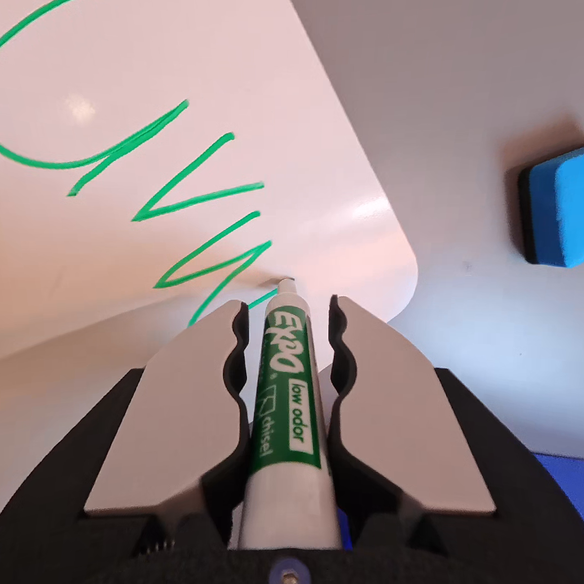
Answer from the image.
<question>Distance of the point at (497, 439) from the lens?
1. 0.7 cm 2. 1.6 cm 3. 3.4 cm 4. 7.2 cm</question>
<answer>4. 7.2 cm</answer>
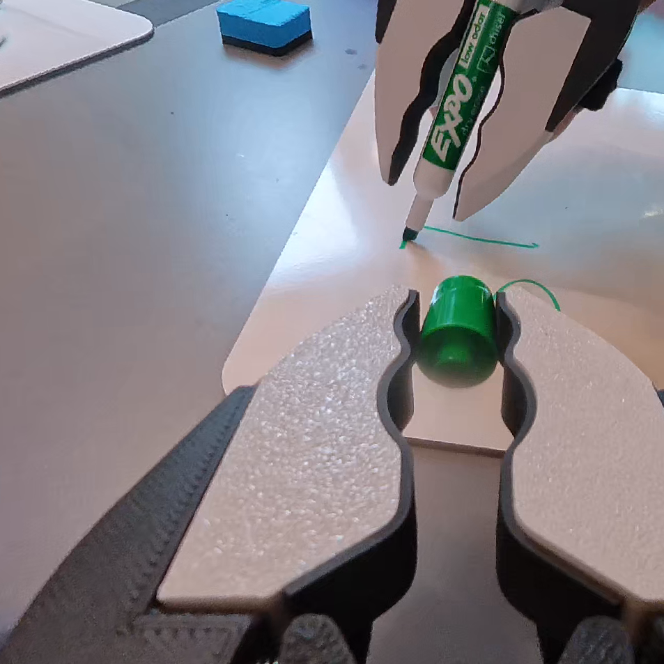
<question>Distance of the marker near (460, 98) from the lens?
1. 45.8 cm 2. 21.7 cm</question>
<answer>2. 21.7 cm</answer>
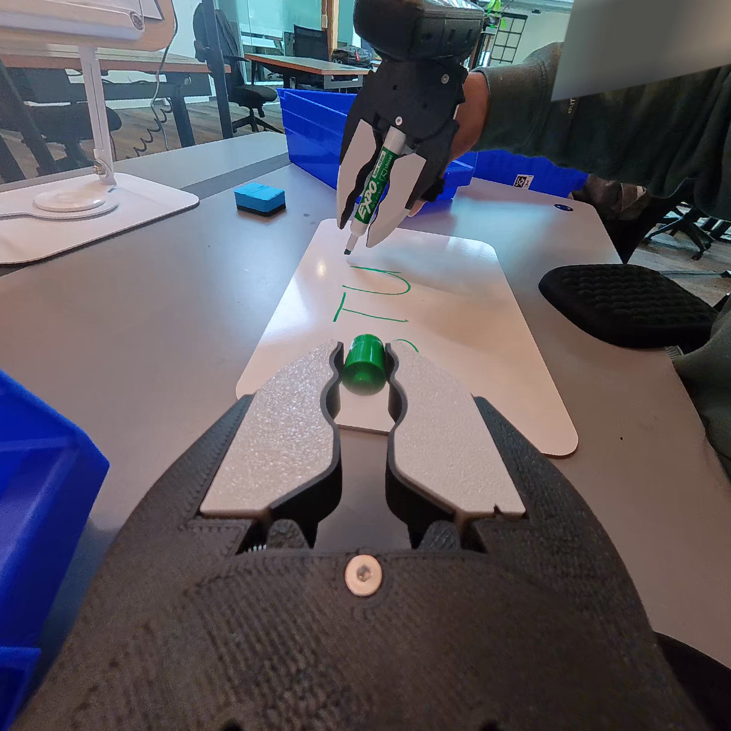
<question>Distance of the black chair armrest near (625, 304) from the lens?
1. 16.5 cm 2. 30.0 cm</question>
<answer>2. 30.0 cm</answer>
